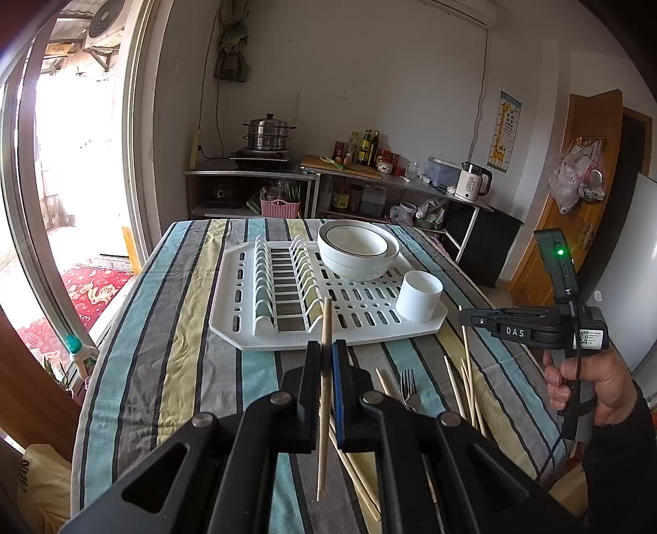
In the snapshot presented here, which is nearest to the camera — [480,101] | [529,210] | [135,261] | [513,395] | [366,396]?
[366,396]

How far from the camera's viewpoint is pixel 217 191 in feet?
4.421

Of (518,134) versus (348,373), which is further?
(518,134)

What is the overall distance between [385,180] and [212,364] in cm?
127.8

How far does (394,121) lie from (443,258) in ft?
4.260

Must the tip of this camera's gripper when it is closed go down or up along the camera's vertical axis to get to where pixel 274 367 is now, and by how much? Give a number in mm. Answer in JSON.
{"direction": "down", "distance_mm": 74}

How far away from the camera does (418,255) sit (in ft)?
2.046

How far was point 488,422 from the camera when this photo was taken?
0.849ft

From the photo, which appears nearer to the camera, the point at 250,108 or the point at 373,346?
the point at 373,346

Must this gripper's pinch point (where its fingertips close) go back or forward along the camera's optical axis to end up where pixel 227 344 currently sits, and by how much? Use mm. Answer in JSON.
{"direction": "forward", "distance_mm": 192}

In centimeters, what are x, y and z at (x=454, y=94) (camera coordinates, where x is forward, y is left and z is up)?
(125.3, -93.4, 134.8)

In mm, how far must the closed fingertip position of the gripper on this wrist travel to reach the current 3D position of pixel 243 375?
203

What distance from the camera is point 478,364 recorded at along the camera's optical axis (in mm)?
346

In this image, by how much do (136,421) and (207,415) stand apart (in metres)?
0.250

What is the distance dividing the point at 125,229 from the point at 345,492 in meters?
1.422

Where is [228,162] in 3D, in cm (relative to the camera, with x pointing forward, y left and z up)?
(130.2, 57.1, 71.1)

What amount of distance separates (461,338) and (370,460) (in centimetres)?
27.5

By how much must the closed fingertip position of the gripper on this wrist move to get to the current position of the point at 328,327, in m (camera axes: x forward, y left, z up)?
(0.009, -0.002, 0.009)

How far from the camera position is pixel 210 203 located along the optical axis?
137.3cm

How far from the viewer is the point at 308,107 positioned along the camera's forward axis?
4.513 ft

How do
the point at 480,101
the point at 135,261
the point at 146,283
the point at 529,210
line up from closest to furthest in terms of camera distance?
the point at 146,283, the point at 135,261, the point at 480,101, the point at 529,210

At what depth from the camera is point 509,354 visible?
36.9 cm

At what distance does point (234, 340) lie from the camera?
311 mm

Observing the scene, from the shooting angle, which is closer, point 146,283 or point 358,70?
point 146,283

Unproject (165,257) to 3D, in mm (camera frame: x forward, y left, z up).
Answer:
(463, 339, 53)

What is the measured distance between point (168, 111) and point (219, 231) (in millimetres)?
851

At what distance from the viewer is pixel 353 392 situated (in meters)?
0.083
